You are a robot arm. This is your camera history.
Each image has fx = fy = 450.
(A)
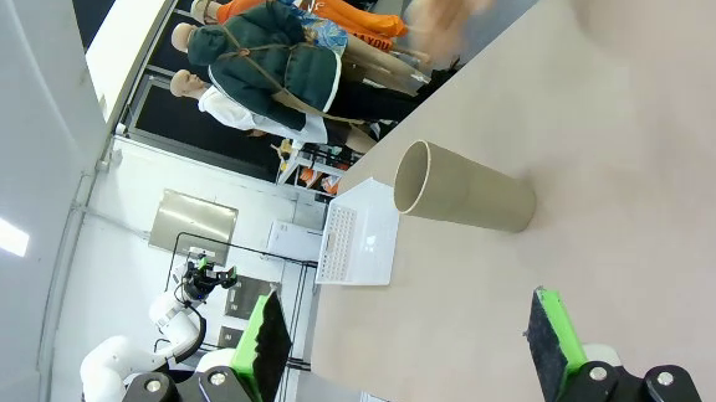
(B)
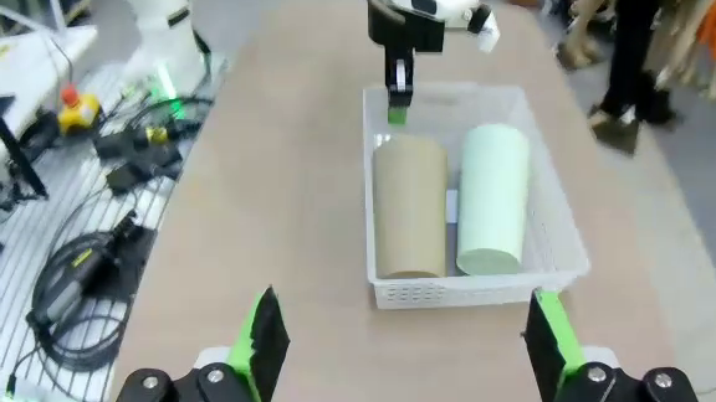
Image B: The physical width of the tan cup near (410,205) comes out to 0.073 m.
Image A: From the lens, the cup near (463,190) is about 0.480 m away.
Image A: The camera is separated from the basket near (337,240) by 1.045 m.
